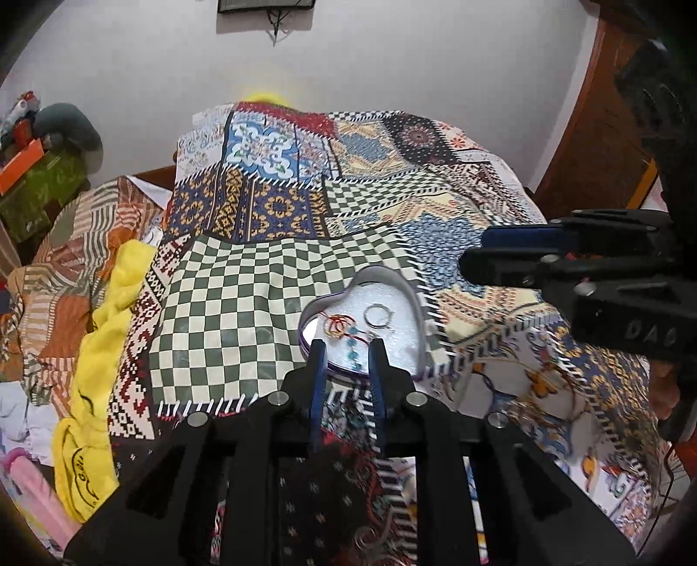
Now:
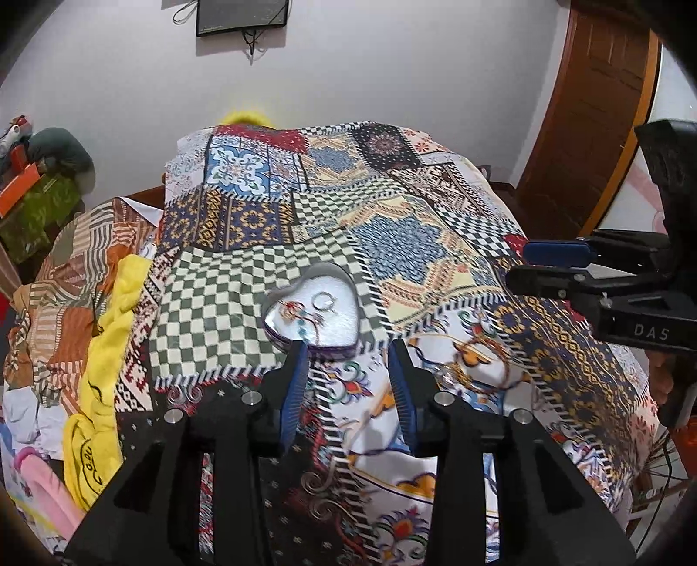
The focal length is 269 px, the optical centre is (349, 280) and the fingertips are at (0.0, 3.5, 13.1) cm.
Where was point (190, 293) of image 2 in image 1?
[203, 294]
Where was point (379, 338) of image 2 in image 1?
[439, 361]
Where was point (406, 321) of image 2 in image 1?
[467, 341]
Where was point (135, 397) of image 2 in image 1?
[132, 422]
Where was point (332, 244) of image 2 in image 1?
[377, 243]
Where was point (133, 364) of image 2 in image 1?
[129, 381]
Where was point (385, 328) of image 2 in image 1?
[445, 349]
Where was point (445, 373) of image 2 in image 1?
[522, 408]
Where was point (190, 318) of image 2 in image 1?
[203, 328]
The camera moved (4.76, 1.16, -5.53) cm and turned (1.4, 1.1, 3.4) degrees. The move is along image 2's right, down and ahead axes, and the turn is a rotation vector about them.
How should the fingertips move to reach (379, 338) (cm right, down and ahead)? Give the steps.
In image 1: (439, 361)
Lens distortion: too large to triangulate
Depth by eye: about 27.3 cm
Right of the camera = (x - centre x) * depth / focal length = (379 - 349) * 27.3 / 269 = 3.0 cm
Down from the camera = (y - centre y) * depth / focal length = (338 - 280) * 27.3 / 269 = 5.9 cm
Offset = (right, down, depth) - fingertips = (3.0, 5.9, 27.3) - (0.0, 3.5, 13.1) = (3.0, 2.4, 14.2) cm
Is that point where the fingertips would close? no
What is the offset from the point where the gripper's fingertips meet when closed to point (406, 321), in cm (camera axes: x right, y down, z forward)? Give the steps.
In image 1: (467, 341)
Lens distortion: too large to triangulate
Depth by eye: about 28.3 cm
Right of the camera = (x - centre x) * depth / focal length = (406 - 349) * 28.3 / 269 = 6.0 cm
Down from the camera = (y - centre y) * depth / focal length = (321 - 280) * 28.3 / 269 = 4.3 cm
Offset = (right, down, depth) - fingertips = (6.0, 4.3, 28.3) - (0.0, 3.5, 13.1) = (6.0, 0.8, 15.2) cm
Is that point where the fingertips would close? no
